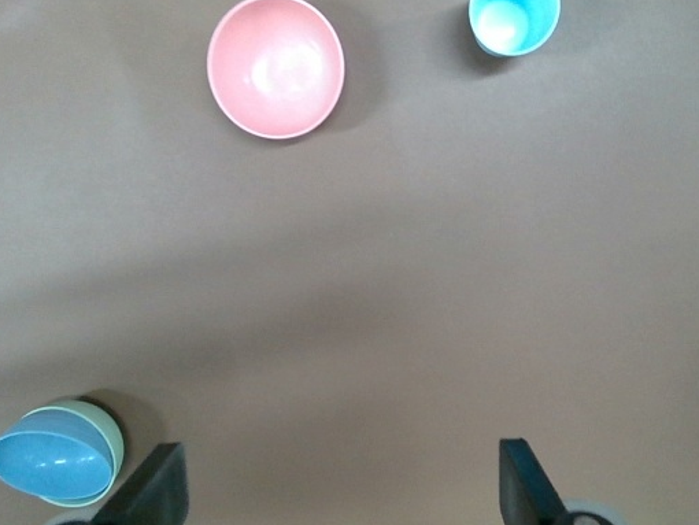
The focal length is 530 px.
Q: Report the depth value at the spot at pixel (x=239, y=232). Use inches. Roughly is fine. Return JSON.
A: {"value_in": 24}
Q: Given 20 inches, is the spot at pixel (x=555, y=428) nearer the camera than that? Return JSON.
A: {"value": false}
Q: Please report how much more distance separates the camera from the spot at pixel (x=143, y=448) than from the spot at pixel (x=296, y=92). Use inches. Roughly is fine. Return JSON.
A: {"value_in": 6}
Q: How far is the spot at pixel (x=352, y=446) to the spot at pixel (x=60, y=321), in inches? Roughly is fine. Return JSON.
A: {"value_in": 16}
